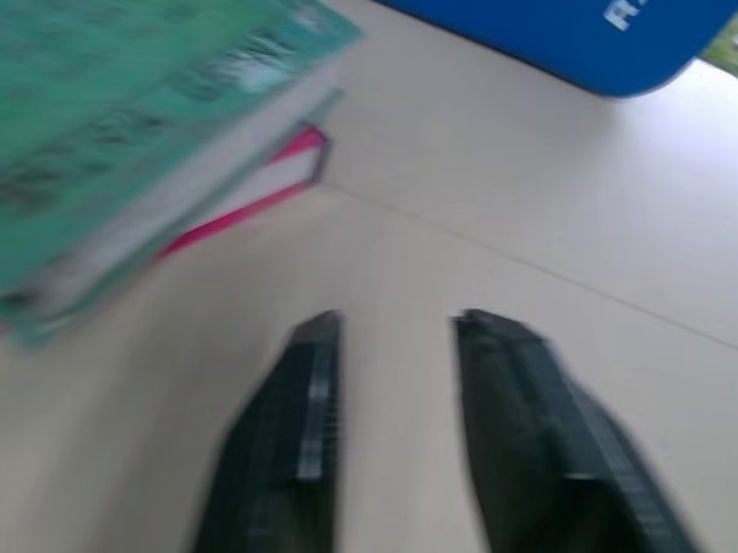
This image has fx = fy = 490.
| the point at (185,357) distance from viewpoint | 0.150 m |
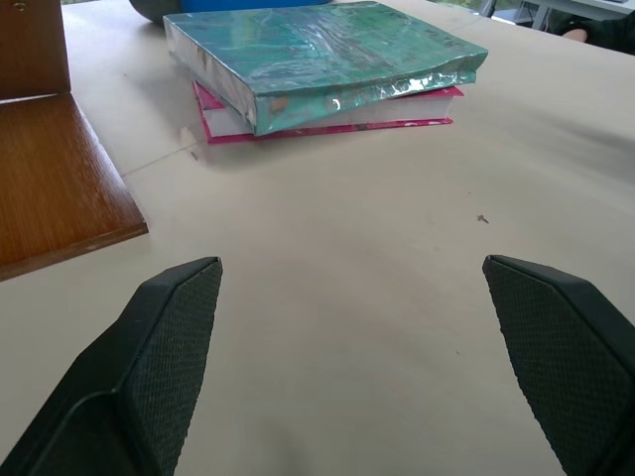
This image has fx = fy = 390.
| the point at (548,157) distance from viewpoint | 0.326 m |
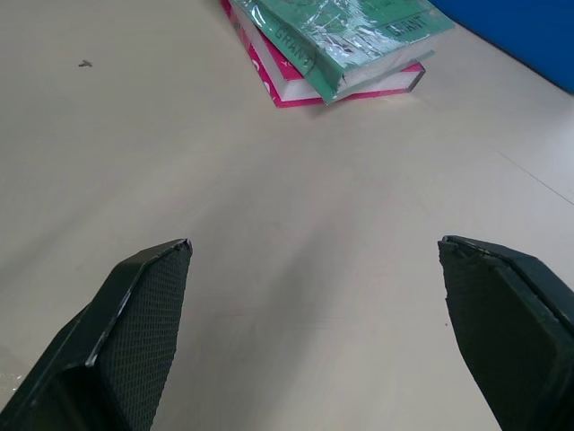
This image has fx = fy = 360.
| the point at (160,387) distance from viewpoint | 0.077 m |
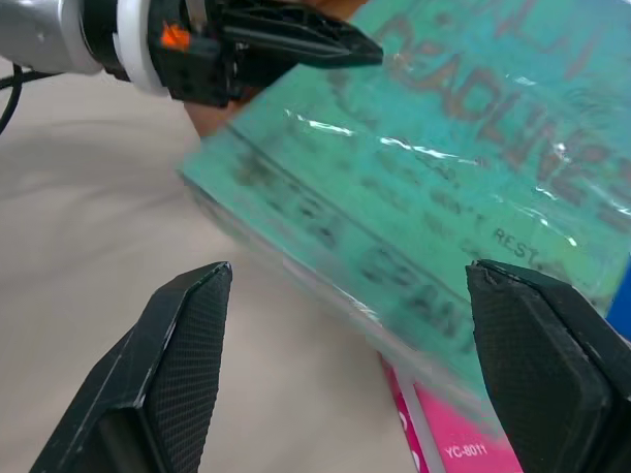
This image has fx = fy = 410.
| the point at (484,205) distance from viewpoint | 0.164 m |
